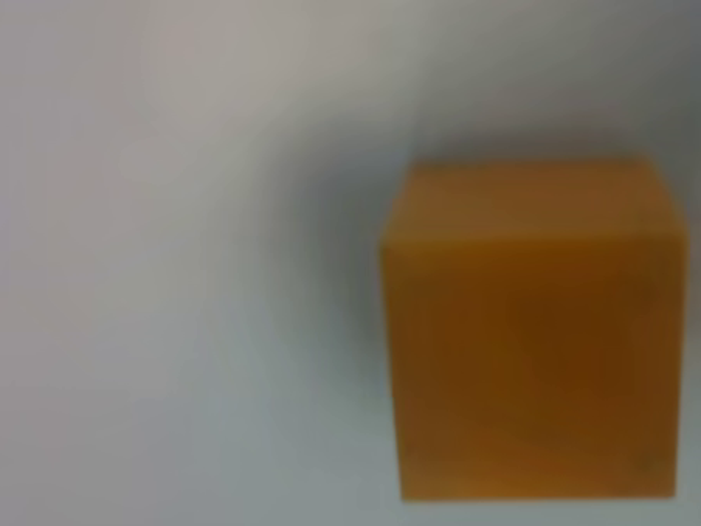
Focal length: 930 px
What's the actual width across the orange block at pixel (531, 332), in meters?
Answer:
0.038 m
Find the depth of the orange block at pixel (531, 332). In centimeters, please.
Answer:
12.0 cm
